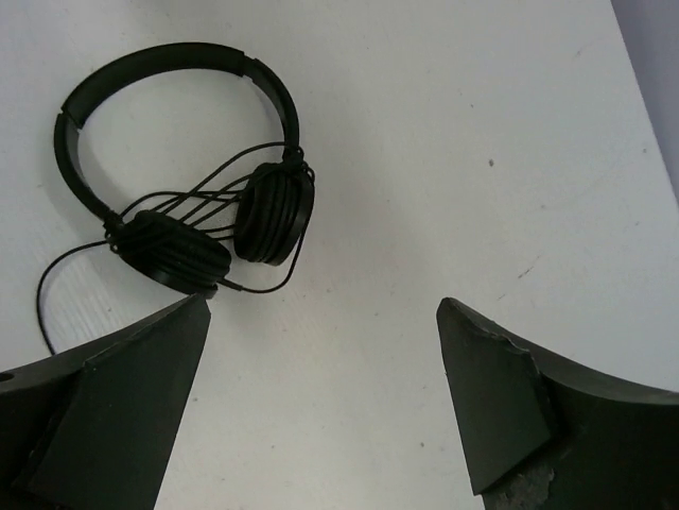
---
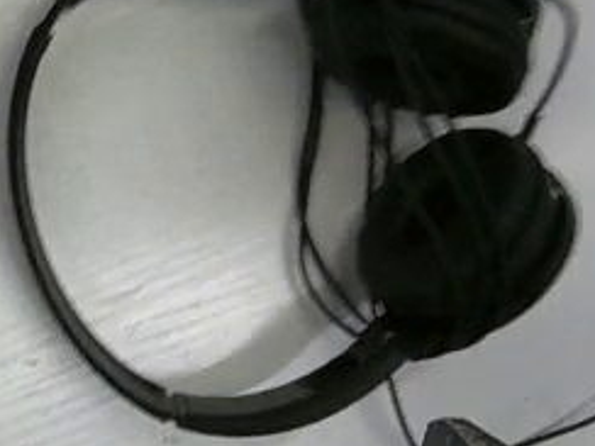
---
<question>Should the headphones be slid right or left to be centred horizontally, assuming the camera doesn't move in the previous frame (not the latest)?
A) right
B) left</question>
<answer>A</answer>
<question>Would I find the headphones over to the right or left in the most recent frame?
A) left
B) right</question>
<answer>B</answer>
